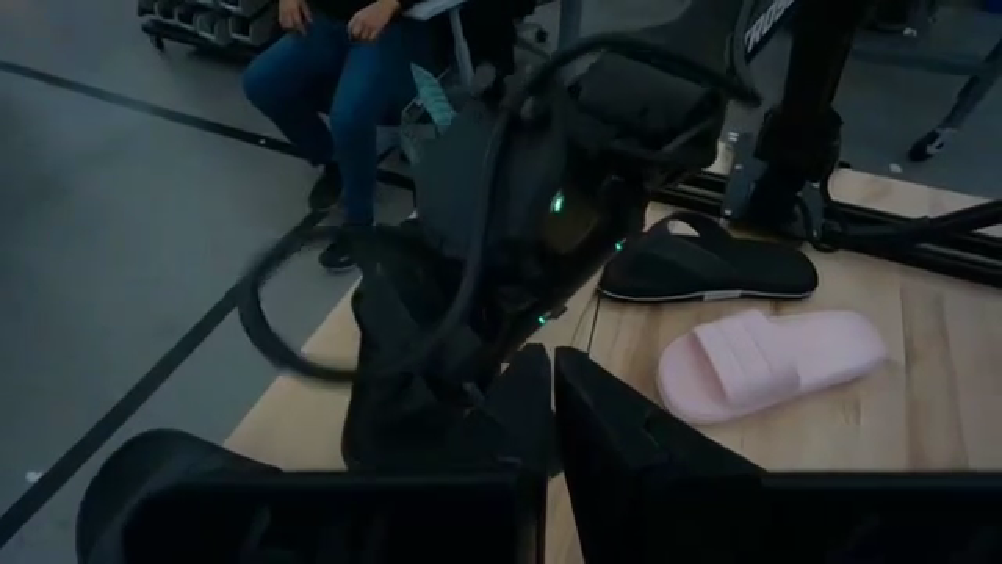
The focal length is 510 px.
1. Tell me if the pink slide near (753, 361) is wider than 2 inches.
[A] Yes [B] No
A
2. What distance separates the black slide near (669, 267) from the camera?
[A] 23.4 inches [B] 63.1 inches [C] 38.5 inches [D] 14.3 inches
A
